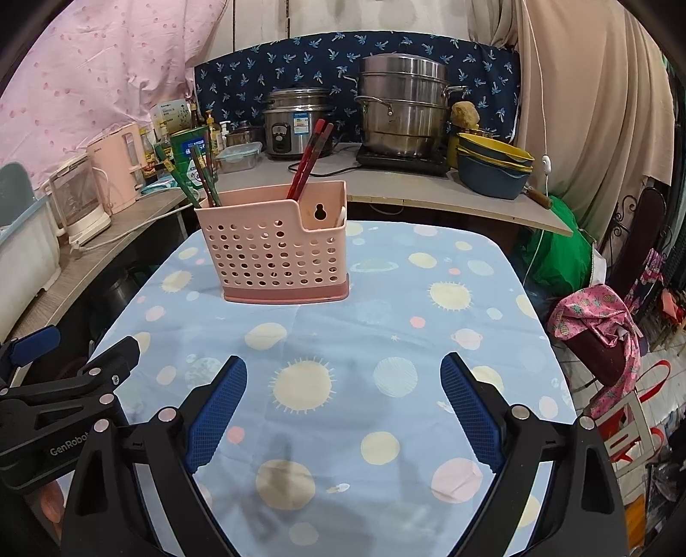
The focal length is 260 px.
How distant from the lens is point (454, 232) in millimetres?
507

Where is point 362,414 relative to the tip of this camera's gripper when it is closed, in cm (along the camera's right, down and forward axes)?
(1.6, 8.5, 10.5)

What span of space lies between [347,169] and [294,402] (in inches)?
25.37

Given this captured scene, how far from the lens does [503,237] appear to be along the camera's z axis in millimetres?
673

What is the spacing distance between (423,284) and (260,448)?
304 mm

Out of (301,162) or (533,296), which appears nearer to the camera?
(301,162)

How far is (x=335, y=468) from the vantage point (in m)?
0.194

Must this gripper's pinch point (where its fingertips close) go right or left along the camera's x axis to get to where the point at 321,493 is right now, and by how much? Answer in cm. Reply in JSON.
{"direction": "left", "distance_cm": 2.1}

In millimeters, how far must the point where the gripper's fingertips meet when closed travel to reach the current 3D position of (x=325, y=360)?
161

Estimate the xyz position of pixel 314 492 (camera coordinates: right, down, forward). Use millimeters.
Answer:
(-26, 176, 176)

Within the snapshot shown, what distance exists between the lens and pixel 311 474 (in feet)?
0.623

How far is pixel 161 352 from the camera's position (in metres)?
0.286

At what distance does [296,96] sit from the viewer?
68.5 centimetres

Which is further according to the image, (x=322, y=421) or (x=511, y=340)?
(x=511, y=340)

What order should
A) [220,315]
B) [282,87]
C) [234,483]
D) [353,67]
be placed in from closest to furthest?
[234,483]
[220,315]
[353,67]
[282,87]

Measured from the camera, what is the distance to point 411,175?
0.704m

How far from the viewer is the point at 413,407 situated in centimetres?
23.6

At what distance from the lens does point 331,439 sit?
216 millimetres

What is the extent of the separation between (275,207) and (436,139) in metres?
0.651

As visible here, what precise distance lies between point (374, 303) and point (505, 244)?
585 millimetres

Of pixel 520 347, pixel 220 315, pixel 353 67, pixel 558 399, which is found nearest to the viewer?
pixel 558 399

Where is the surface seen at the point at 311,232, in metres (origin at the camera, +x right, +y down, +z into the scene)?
(-0.038, -0.062, 0.293)

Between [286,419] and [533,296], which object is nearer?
[286,419]

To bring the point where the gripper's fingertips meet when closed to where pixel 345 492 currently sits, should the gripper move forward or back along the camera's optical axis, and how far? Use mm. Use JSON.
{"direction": "forward", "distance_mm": 47}

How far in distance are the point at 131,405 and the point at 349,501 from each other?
0.890 ft

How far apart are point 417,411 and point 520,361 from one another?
0.151 metres

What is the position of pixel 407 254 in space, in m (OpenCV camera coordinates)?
(0.107, -0.057, 0.441)
